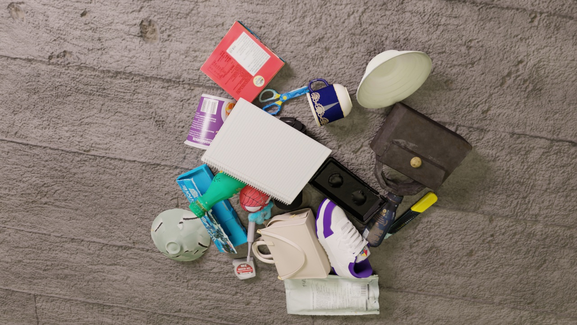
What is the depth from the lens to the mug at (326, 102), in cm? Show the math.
Edge pixels: (317, 78), (332, 122)
Real size across the view ≈ 10.8 cm
Apparent size = √((332 - 317)² + (122 - 78)²) = 46 px
Focal length ≈ 410 px
Distance from the camera = focal length × real size / apparent size = 410 × 10.8 / 46 = 96.3 cm
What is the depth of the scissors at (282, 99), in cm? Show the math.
Edge pixels: (259, 95), (308, 92)
Real size across the view ≈ 12.0 cm
Apparent size = √((308 - 259)² + (95 - 92)²) = 49 px
Distance from the camera = focal length × real size / apparent size = 410 × 12.0 / 49 = 100.4 cm
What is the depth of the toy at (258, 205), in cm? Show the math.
Edge pixels: (256, 188), (256, 224)
Real size across the view ≈ 9.1 cm
Apparent size = 224 - 188 = 36 px
Distance from the camera = focal length × real size / apparent size = 410 × 9.1 / 36 = 103.6 cm
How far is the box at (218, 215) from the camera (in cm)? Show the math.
Edge pixels: (186, 172), (236, 253)
Real size across the view ≈ 25.1 cm
Apparent size = √((236 - 186)² + (253 - 172)²) = 95 px
Distance from the camera = focal length × real size / apparent size = 410 × 25.1 / 95 = 108.3 cm
